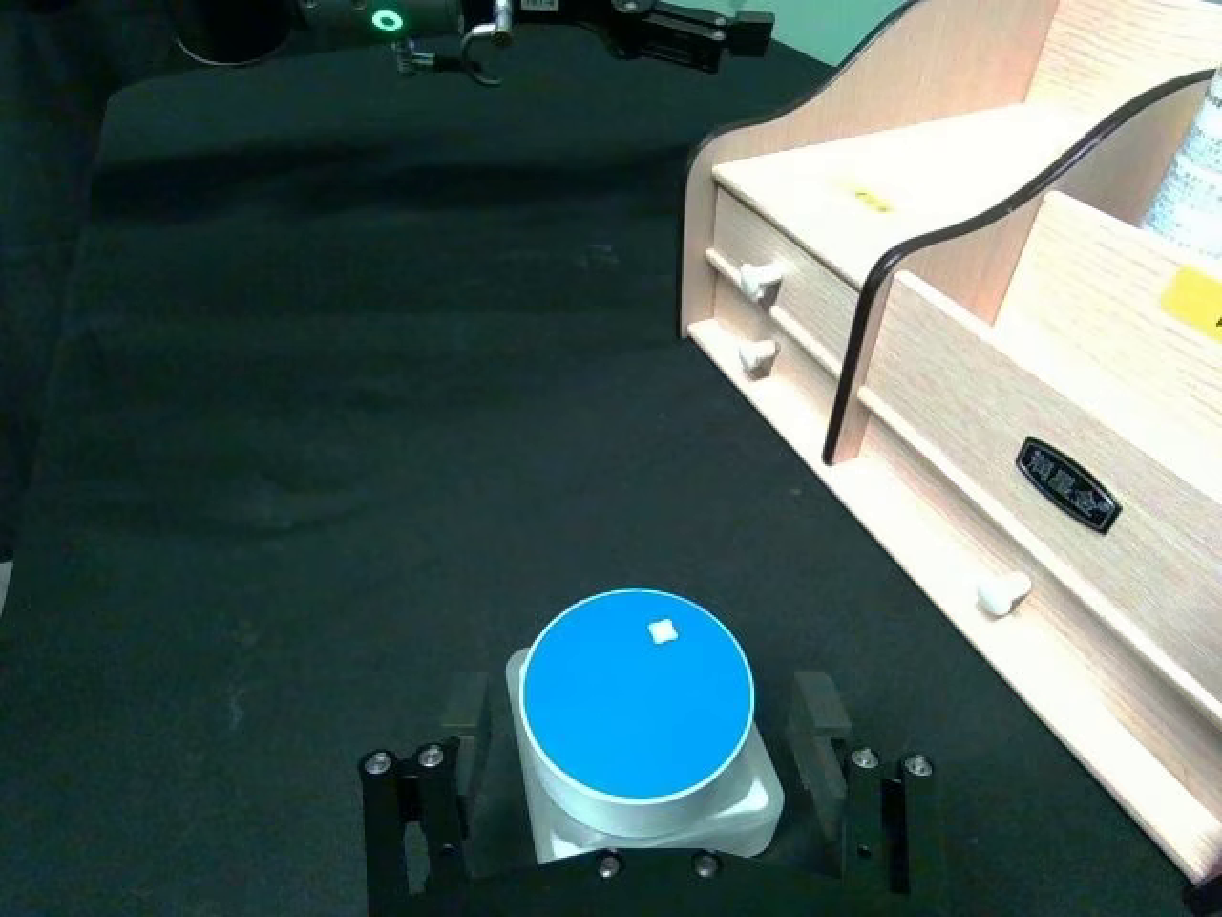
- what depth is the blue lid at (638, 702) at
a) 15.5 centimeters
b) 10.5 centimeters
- a
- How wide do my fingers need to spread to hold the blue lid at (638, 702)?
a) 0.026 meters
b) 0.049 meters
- b
